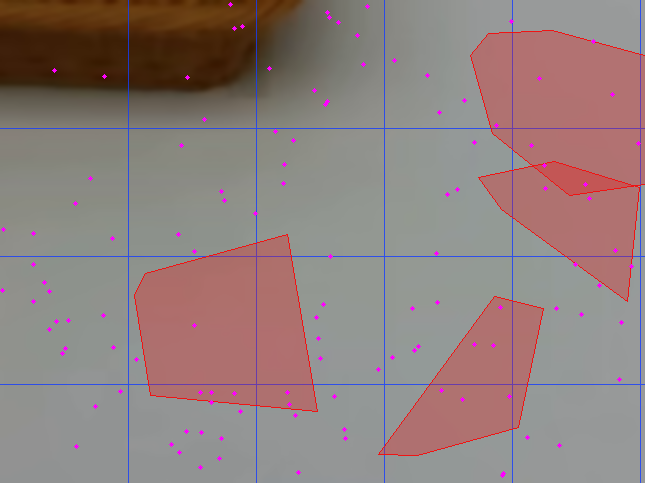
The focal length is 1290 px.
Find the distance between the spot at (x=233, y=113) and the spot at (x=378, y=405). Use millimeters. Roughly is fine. 157
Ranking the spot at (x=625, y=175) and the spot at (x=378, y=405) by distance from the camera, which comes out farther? spot at (x=625, y=175)
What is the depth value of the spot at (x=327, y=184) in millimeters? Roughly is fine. 528
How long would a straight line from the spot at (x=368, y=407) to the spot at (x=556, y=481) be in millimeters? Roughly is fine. 68
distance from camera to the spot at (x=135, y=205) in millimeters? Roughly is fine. 516
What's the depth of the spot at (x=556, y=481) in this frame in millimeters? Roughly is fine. 444
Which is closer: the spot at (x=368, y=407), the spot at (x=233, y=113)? spot at (x=368, y=407)
